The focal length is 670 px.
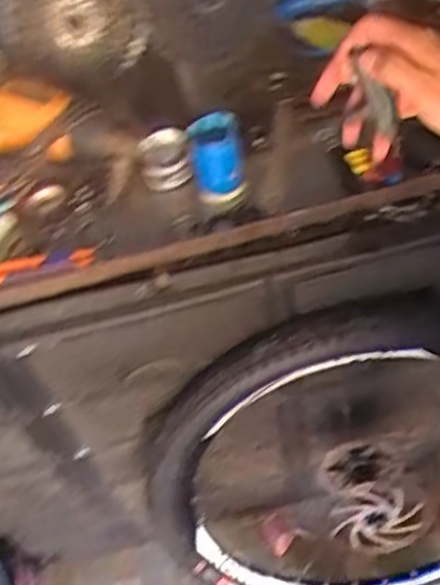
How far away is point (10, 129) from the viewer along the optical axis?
788 millimetres

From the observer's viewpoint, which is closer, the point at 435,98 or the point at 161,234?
the point at 435,98

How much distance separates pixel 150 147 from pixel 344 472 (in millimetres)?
640

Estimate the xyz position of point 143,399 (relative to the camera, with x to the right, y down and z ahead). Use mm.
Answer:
(-116, 162, 1012)

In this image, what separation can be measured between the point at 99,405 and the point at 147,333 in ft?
0.595

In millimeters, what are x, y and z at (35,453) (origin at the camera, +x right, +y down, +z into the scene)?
(-293, 255, 1054)

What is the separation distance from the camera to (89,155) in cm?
79.9

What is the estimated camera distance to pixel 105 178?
2.658ft

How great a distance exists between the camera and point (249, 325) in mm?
922

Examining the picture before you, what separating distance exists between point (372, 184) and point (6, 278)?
423 mm

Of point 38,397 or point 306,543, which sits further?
point 306,543

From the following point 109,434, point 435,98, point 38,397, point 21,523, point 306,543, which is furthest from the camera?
point 306,543

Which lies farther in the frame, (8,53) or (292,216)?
(8,53)

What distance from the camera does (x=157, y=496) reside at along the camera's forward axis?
1.043m

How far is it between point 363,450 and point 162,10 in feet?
2.470

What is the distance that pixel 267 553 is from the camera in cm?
140.0

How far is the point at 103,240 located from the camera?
2.507ft

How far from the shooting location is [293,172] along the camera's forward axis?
0.788 m

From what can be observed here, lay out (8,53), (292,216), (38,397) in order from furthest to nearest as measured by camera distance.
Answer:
(38,397), (8,53), (292,216)

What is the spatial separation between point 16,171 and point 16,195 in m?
0.031

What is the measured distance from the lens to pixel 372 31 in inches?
19.89

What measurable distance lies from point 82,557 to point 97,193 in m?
0.927

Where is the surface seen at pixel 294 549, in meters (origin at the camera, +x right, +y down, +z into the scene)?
(0.153, 0.531, 1.405)
